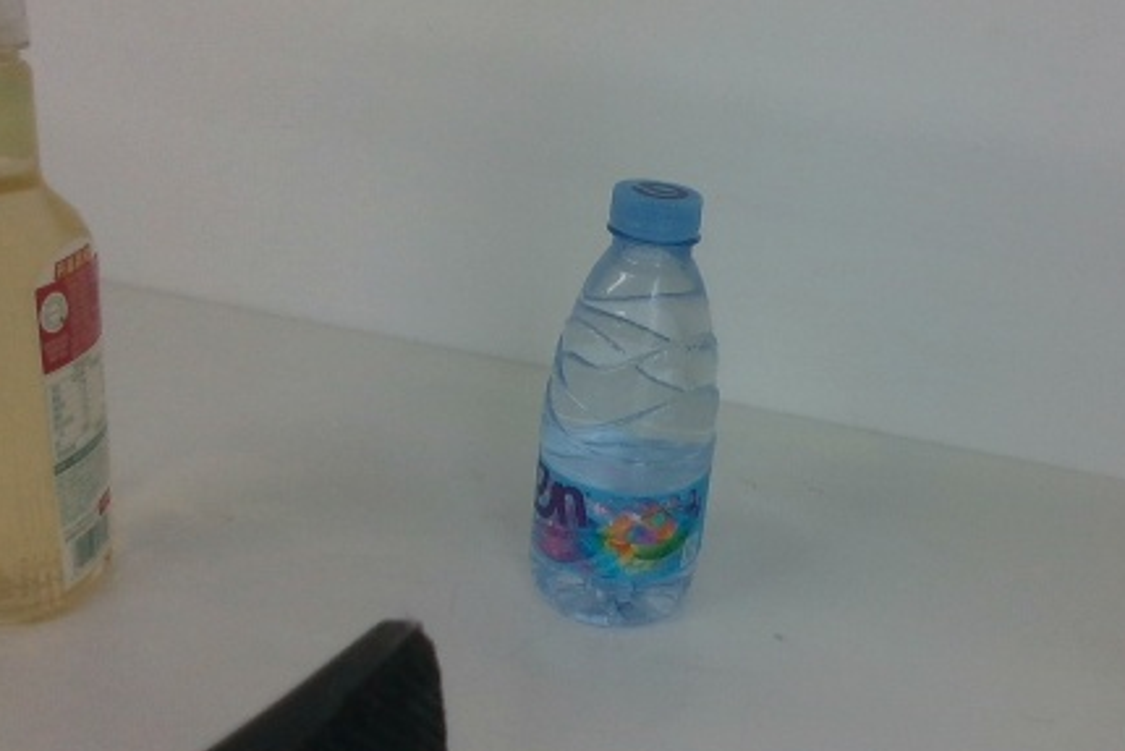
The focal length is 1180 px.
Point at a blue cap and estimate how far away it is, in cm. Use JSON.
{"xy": [655, 208], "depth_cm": 40.8}
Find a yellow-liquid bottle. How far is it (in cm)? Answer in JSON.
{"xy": [3, 396], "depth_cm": 37.2}
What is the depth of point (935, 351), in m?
0.660
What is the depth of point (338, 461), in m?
0.547
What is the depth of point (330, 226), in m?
0.676
